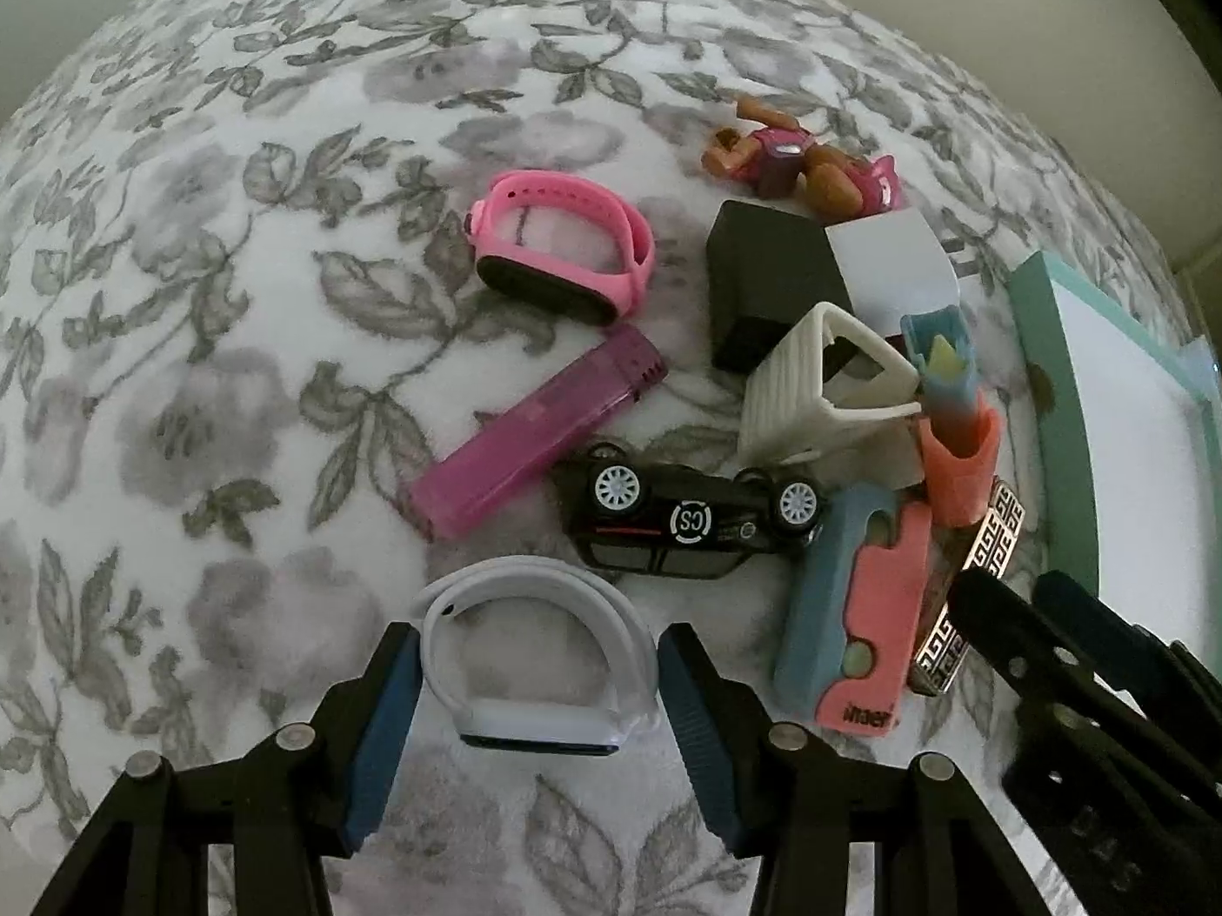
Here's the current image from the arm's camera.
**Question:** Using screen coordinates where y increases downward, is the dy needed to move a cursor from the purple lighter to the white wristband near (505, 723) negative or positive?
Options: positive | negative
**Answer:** positive

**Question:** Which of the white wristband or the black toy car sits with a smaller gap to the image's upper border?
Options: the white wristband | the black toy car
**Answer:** the black toy car

